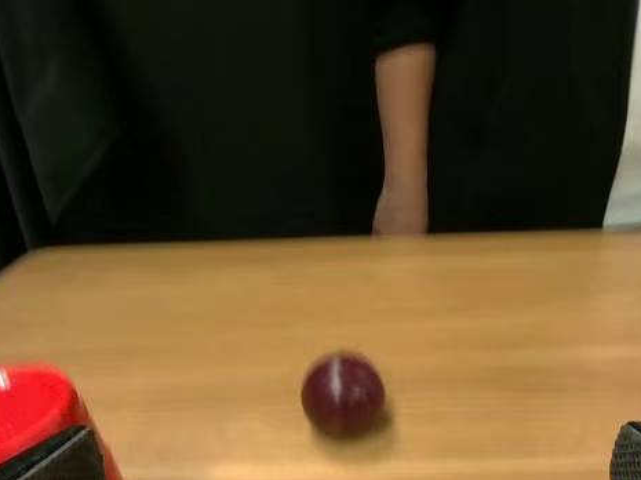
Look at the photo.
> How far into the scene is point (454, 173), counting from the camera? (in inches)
That's 25.9 inches.
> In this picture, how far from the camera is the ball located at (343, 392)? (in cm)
I'd say 31.8 centimeters.
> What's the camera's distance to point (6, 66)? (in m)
Close to 0.656 meters.
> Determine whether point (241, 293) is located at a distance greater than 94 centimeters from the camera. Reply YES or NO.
NO.
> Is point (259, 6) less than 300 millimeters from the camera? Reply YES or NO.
NO.
